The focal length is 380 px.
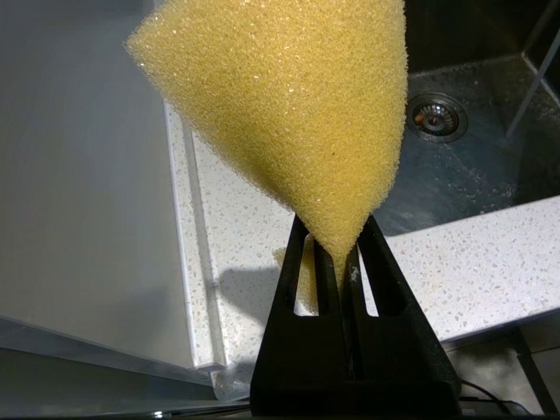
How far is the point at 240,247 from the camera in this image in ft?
1.15

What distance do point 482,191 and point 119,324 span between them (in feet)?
1.99

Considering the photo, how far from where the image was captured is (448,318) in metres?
0.31

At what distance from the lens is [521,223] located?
34.6 centimetres

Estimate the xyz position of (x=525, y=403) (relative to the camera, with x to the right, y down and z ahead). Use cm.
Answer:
(69.2, 54.6, 100.8)

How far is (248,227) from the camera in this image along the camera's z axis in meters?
0.36

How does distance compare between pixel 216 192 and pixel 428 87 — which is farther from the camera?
pixel 428 87

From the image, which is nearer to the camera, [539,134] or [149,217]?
[149,217]

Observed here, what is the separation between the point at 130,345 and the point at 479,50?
80.0cm

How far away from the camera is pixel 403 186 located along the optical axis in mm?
624

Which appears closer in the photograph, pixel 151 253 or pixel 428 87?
pixel 151 253

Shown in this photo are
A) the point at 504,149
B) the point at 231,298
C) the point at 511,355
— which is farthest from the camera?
the point at 511,355

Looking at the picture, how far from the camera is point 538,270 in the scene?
12.78 inches

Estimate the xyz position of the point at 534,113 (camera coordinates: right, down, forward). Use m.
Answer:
(0.473, -0.180, 0.675)

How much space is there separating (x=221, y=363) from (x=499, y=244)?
0.27m

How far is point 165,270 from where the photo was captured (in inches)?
10.06

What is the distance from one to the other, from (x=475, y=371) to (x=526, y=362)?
5.53 inches

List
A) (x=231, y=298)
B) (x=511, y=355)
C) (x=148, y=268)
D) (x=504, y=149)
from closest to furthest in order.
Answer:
1. (x=148, y=268)
2. (x=231, y=298)
3. (x=504, y=149)
4. (x=511, y=355)

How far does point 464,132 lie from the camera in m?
0.67

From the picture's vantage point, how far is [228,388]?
0.31 m

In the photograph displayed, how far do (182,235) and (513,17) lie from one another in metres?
0.72

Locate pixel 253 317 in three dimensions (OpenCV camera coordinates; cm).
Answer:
(-2.3, 9.3, 33.0)

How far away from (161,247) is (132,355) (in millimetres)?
92
